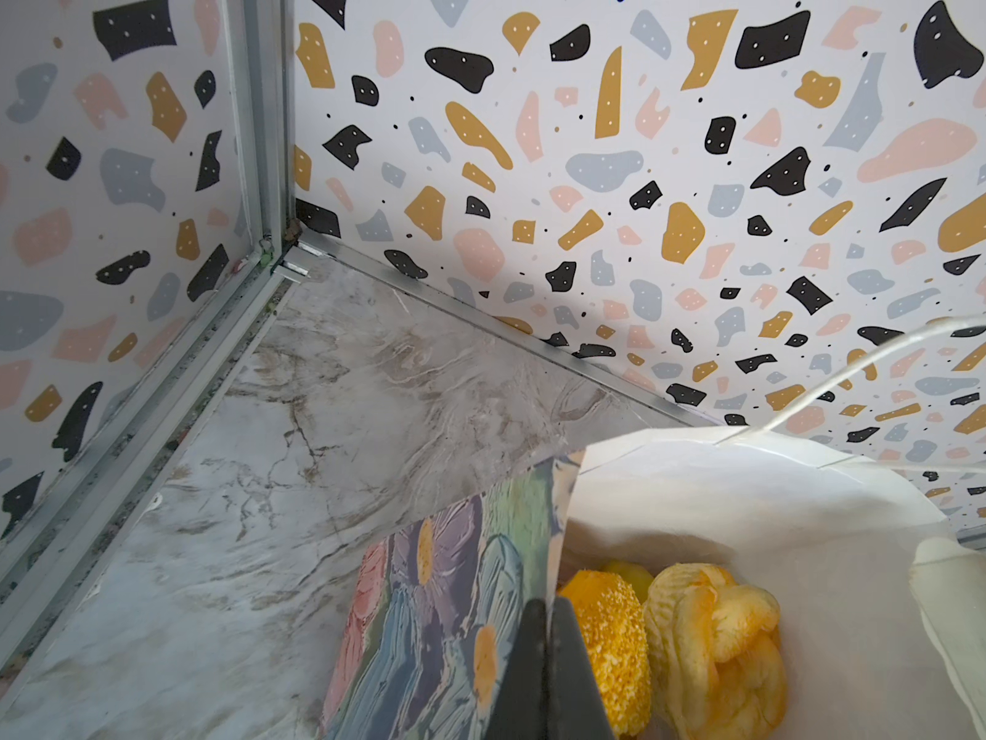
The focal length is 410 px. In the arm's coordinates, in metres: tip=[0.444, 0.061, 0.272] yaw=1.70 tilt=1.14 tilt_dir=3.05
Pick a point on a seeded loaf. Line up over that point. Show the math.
Seeded loaf: at (606, 634)
Spot straight below the gripper: (501, 636)
Gap right in the image ≈ 0.071 m
Gap up in the image ≈ 0.010 m
Image right, in the arm's axes = (cos(yaw), sin(yaw)) = (cos(1.70), sin(1.70)) = (-0.129, 0.992)
Image up, in the arm's axes = (-sin(yaw), cos(yaw)) = (-0.992, -0.129)
Move = gap right × image right + gap up × image up = 0.071 × (-0.129, 0.992) + 0.010 × (-0.992, -0.129) = (-0.019, 0.069) m
Goal = tip + move = (0.444, 0.061) + (-0.019, 0.069) = (0.425, 0.130) m
Distance to move = √((-0.019)² + 0.069²) = 0.072 m
Already lined up (within 0.02 m)? 0.072 ≥ 0.02, so no
